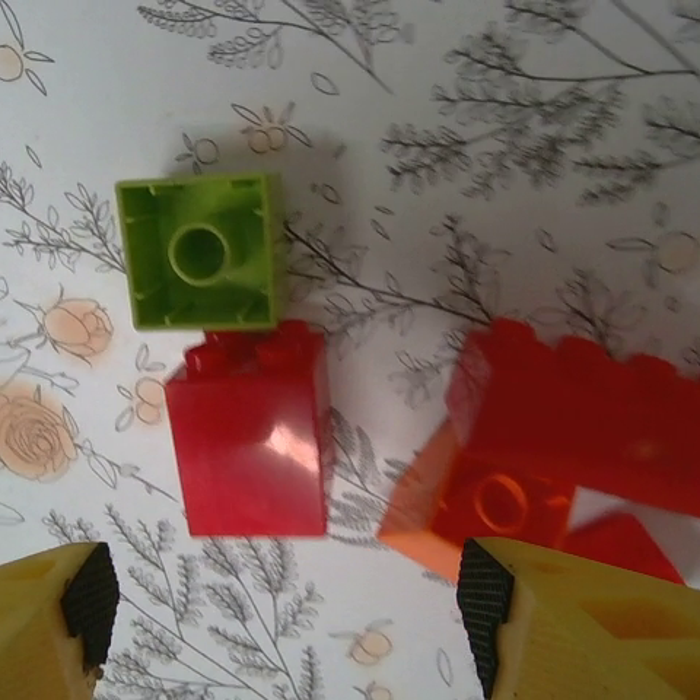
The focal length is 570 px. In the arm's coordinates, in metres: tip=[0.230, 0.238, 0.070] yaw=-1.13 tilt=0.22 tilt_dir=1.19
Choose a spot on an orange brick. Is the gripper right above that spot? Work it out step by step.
Orange brick: at (481, 502)
Spot straight below the gripper: (306, 482)
Gap right in the picture ≈ 0.039 m
Gap up in the picture ≈ -0.009 m
Picture right, in the arm's axes = (cos(yaw), sin(yaw)) = (cos(-1.13), sin(-1.13)) = (0.427, -0.904)
Picture up, in the arm's axes = (-sin(yaw), cos(yaw)) = (0.904, 0.427)
Move = gap right × picture right + gap up × picture up = 0.039 × (0.427, -0.904) + (-0.009) × (0.904, 0.427) = (0.009, -0.039) m
New position = tip + move = (0.230, 0.238) + (0.009, -0.039) = (0.239, 0.199) m
Length of the move = √(0.009² + (-0.039)²) = 0.040 m
Lined up (within 0.02 m)? 0.040 ≥ 0.02, so no
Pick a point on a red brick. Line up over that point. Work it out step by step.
Red brick: at (253, 429)
Spot straight below the gripper: (306, 482)
Gap right in the picture ≈ -0.010 m
Gap up in the picture ≈ 0.012 m
Picture right, in the arm's axes = (cos(yaw), sin(yaw)) = (cos(-1.13), sin(-1.13)) = (0.427, -0.904)
Picture up, in the arm's axes = (-sin(yaw), cos(yaw)) = (0.904, 0.427)
Move = gap right × picture right + gap up × picture up = -0.010 × (0.427, -0.904) + 0.012 × (0.904, 0.427) = (0.007, 0.014) m
New position = tip + move = (0.230, 0.238) + (0.007, 0.014) = (0.237, 0.252) m
Length of the move = √(0.007² + 0.014²) = 0.016 m
Lined up to begin with (within 0.02 m)? 0.016 < 0.02, so yes
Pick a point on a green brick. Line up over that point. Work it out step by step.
Green brick: at (201, 251)
Spot straight below the gripper: (306, 482)
Gap right in the picture ≈ -0.023 m
Gap up in the picture ≈ 0.046 m
Picture right, in the arm's axes = (cos(yaw), sin(yaw)) = (cos(-1.13), sin(-1.13)) = (0.427, -0.904)
Picture up, in the arm's axes = (-sin(yaw), cos(yaw)) = (0.904, 0.427)
Move = gap right × picture right + gap up × picture up = -0.023 × (0.427, -0.904) + 0.046 × (0.904, 0.427) = (0.032, 0.040) m
New position = tip + move = (0.230, 0.238) + (0.032, 0.040) = (0.262, 0.278) m
Length of the move = √(0.032² + 0.040²) = 0.051 m
Lined up to begin with (within 0.02 m)? 0.051 ≥ 0.02, so no
